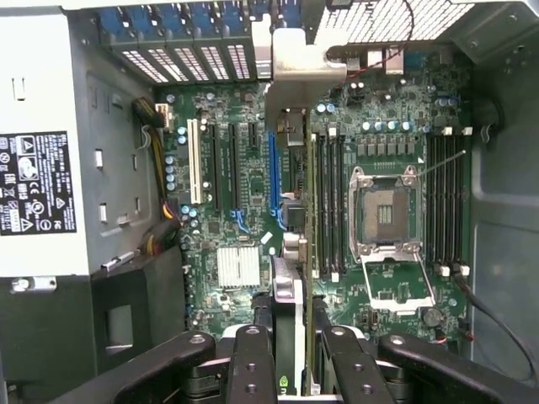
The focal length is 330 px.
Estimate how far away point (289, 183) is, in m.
0.350
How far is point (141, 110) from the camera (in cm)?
27.9
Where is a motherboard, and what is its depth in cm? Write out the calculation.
Location: (390, 134)
Opposite edges: (174, 200), (469, 196)
Span in the image = √((469 − 174)² + (200 − 196)²) = 295 px
True span ≈ 31.3 cm
Distance from the camera = focal length × true span / span in the image = 330 × 31.3 / 295 = 35.0 cm
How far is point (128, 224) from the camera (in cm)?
27.6
